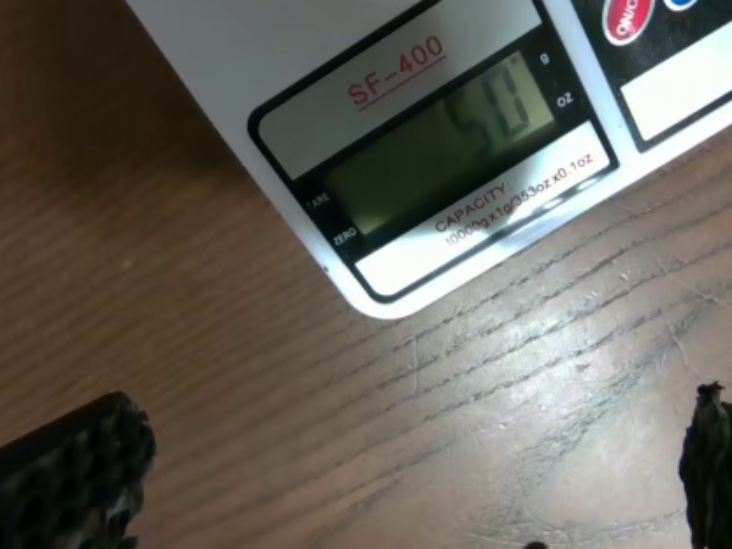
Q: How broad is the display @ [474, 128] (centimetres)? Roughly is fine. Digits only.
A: 2
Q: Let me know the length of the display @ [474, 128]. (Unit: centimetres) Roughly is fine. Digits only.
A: 5
